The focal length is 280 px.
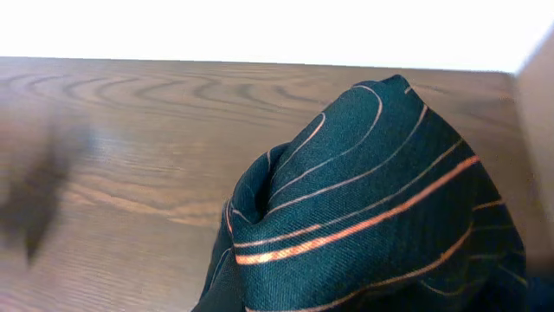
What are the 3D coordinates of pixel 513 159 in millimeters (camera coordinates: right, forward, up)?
(341, 396, -6)

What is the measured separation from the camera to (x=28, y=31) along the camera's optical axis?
0.652m

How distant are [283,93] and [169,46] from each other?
27.9 centimetres

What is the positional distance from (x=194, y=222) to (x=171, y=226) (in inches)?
1.41

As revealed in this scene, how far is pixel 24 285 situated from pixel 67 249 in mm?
68

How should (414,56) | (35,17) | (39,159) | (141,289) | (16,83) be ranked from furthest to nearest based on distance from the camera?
(16,83)
(35,17)
(39,159)
(414,56)
(141,289)

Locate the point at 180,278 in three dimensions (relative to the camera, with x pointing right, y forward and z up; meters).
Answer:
(-0.128, 0.380, -0.169)

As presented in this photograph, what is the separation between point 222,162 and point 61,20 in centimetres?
49.5

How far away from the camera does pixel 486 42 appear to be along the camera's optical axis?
1.452 feet

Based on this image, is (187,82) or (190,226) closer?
(190,226)

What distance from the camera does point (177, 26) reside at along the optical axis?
551 millimetres

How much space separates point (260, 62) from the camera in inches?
23.06

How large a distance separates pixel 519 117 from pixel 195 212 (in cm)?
52.0

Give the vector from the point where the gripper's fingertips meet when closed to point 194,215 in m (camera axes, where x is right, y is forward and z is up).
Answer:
(-0.122, 0.332, -0.058)

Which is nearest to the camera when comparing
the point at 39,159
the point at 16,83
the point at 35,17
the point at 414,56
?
the point at 414,56

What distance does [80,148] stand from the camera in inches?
21.10

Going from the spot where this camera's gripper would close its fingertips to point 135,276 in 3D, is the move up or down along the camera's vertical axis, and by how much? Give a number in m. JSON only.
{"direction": "down", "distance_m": 0.136}

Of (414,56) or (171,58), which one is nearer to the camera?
(414,56)

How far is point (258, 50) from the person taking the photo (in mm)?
560

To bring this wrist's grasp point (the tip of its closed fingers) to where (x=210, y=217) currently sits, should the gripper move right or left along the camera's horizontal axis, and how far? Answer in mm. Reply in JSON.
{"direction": "left", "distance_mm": 95}

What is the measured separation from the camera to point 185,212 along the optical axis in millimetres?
432

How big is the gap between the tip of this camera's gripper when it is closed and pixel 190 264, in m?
0.337

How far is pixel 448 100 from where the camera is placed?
18.25 inches

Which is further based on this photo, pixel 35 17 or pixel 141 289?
pixel 35 17

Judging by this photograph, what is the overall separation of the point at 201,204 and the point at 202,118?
0.577 ft

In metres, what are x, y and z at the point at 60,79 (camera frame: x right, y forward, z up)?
(-0.513, 0.665, 0.180)

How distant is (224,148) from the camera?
0.483 metres
